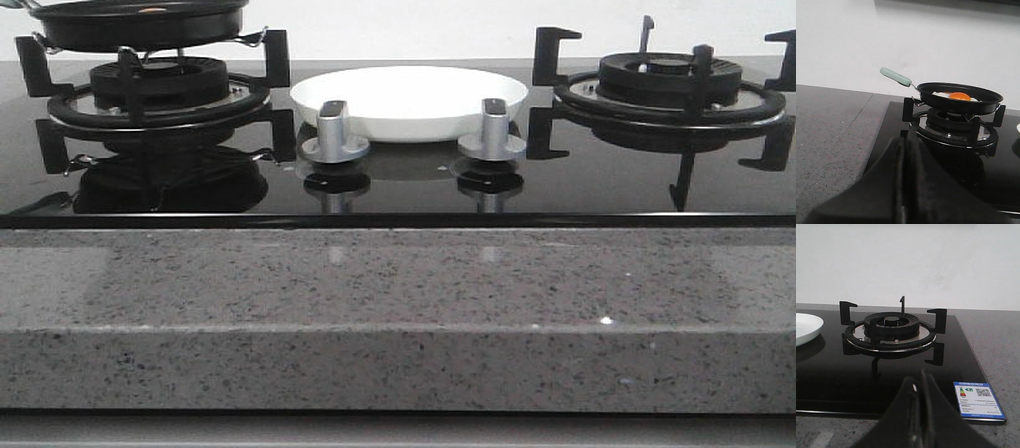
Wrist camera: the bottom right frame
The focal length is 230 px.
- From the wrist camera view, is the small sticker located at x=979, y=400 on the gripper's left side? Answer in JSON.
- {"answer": false}
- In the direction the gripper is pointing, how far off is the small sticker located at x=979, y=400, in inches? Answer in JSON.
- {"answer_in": 4.9}
